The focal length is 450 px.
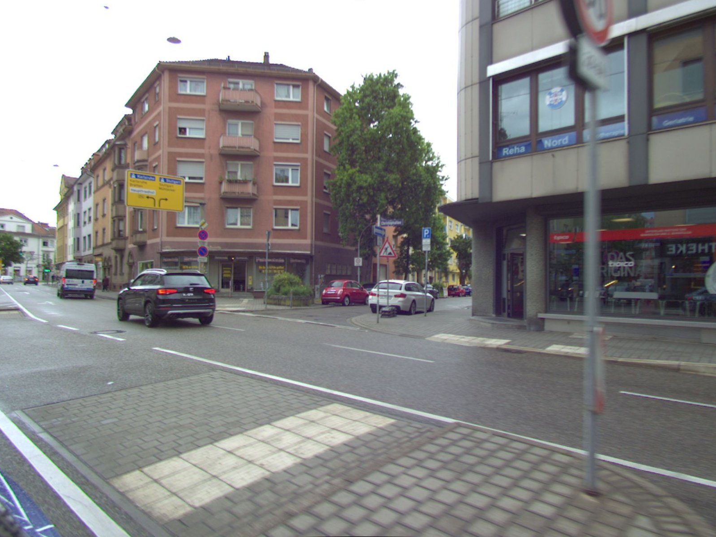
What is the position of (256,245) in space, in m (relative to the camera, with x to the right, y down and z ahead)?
(-7.61, -1.64, 33.43)

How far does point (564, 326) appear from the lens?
11836 millimetres

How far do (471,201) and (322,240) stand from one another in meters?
24.0

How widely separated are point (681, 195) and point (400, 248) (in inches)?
1310

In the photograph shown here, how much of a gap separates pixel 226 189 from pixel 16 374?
25.7 metres

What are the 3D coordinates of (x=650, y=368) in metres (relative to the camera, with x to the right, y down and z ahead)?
(5.62, 1.86, 8.51)

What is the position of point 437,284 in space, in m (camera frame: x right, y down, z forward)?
(11.68, 2.29, 65.63)

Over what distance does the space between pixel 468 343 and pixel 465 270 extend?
54.1 meters

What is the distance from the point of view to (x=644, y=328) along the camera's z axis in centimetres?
1048

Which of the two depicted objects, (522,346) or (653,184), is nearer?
(653,184)

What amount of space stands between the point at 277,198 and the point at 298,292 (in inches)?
477

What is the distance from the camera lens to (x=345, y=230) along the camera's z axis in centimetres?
3363

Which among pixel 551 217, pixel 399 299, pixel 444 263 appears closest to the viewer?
pixel 551 217

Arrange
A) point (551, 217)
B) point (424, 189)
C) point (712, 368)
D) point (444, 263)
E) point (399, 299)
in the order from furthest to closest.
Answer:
point (444, 263), point (424, 189), point (399, 299), point (551, 217), point (712, 368)

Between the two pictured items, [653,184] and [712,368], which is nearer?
[712,368]

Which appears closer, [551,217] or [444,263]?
[551,217]

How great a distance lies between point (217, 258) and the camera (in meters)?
29.9

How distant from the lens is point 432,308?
21.4 metres

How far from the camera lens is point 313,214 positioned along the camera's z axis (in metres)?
34.2

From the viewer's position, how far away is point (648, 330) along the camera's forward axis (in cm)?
1055

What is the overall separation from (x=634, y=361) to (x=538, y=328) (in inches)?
126

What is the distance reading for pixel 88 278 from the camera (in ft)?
102

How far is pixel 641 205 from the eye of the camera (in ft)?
34.5
